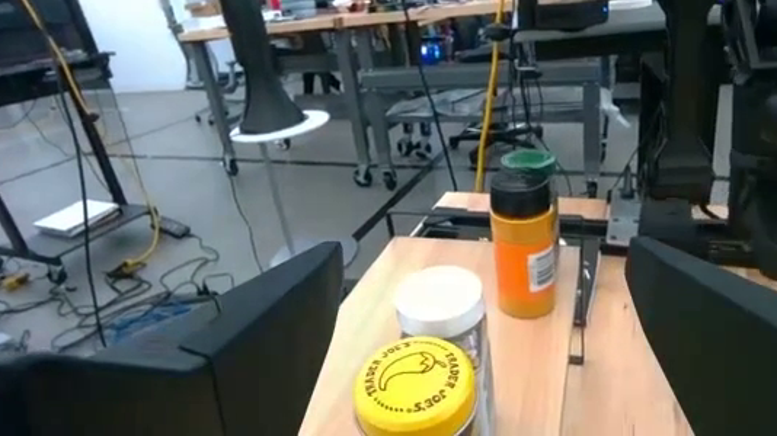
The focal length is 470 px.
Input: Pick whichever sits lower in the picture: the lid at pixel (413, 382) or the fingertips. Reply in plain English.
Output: In the picture, the lid at pixel (413, 382) appears lower than the fingertips.
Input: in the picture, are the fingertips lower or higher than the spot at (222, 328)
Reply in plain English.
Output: In the picture, the fingertips appear higher than the spot at (222, 328).
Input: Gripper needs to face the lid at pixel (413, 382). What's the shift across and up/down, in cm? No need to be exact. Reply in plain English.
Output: Move the gripper 2 cm left and 8 cm down.
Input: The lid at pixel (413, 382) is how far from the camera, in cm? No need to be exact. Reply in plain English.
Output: Approximately 18 cm.
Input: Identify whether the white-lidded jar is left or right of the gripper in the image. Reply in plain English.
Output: Going by the photo, left.
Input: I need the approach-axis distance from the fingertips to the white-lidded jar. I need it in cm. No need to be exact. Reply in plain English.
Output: 11 cm.
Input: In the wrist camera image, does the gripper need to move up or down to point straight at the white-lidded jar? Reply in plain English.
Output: Looks like down.
